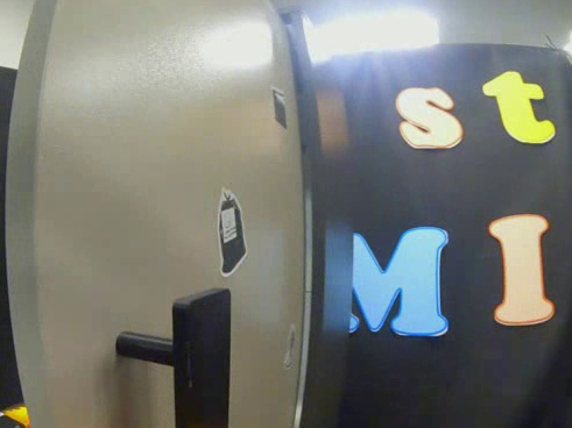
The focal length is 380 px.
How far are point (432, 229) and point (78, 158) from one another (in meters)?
0.94

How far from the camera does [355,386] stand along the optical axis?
0.82 meters

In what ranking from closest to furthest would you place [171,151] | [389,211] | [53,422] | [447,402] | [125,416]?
[53,422] → [125,416] → [171,151] → [447,402] → [389,211]

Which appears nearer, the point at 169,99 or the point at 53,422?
the point at 53,422

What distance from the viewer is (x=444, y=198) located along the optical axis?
3.174 ft

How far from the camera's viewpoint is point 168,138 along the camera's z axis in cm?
16.4

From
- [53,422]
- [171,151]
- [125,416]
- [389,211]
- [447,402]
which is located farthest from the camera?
[389,211]

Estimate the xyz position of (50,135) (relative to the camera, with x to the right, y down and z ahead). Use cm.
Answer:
(-7.0, -3.1, 9.5)

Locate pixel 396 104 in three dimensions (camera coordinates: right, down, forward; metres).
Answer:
(0.378, -0.408, 1.135)

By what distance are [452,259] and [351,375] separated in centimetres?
41.8

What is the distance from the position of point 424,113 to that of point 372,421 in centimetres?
100.5

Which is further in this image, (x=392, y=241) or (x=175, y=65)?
(x=392, y=241)

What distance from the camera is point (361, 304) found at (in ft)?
2.96

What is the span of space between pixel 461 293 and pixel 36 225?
953mm

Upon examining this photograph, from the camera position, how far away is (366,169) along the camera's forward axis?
1066mm

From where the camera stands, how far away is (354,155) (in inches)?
43.23

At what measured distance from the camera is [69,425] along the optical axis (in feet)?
0.27

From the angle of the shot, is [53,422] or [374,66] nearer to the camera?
[53,422]

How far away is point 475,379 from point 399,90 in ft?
3.25

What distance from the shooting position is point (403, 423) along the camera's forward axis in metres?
0.76

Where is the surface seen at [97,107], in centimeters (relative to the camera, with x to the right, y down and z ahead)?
(-6.5, -4.7, 11.8)

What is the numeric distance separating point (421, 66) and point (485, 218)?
641 millimetres

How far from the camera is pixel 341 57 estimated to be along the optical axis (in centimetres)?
127.8
